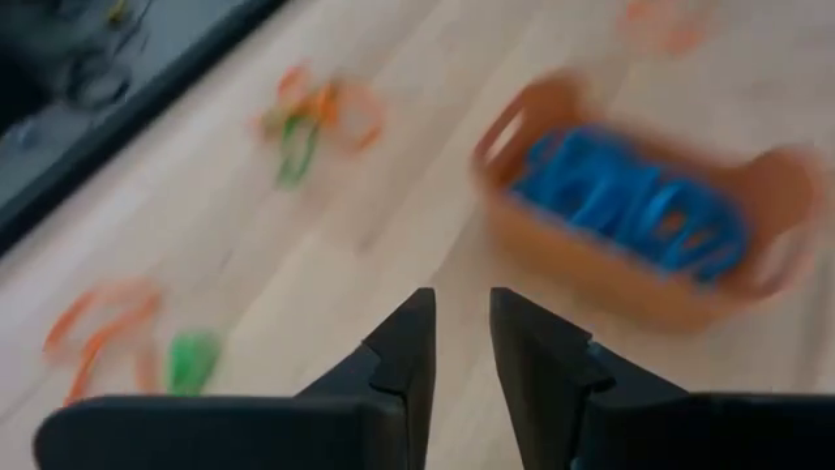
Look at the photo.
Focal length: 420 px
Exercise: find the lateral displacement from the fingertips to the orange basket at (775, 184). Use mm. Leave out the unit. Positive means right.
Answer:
170
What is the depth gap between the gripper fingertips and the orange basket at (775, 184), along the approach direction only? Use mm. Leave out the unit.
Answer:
114
